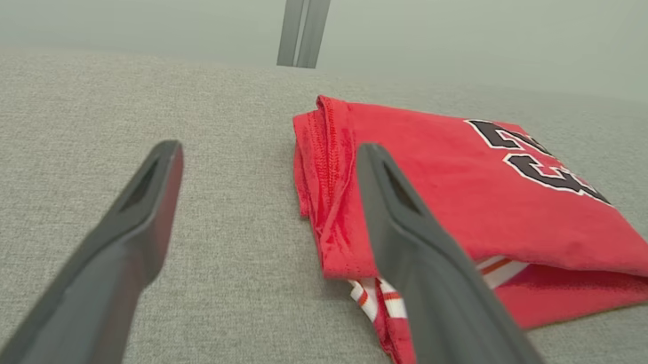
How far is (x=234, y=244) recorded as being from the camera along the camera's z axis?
0.26 metres

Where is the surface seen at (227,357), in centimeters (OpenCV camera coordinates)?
(-4.6, 8.3, 21.1)

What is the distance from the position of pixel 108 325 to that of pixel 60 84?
1.232ft

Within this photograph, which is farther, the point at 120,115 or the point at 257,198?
the point at 120,115

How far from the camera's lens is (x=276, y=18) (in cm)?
77.1

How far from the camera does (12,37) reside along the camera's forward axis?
0.67 meters

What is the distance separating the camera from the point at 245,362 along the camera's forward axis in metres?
0.21

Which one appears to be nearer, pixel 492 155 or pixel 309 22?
pixel 492 155

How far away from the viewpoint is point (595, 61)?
0.98 m

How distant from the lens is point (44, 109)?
32.1 centimetres

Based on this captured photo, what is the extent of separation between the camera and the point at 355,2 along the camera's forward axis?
2.556 feet

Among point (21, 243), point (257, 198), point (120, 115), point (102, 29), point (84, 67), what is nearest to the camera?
point (21, 243)

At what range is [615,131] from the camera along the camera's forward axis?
0.53 meters

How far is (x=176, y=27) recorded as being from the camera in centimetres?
73.5

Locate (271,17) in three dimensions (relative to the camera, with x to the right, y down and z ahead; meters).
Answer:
(-0.094, -0.304, 0.767)

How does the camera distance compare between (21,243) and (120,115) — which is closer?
(21,243)

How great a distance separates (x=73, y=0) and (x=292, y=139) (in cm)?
58.1

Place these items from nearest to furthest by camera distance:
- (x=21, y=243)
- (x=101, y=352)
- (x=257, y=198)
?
(x=101, y=352), (x=21, y=243), (x=257, y=198)

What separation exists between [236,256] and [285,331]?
0.05 m

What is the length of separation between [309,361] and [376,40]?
2.364 feet

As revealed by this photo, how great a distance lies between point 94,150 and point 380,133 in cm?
20.6

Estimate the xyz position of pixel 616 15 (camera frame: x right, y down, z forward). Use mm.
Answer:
(588, -338, 921)

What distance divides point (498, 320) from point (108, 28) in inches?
32.04
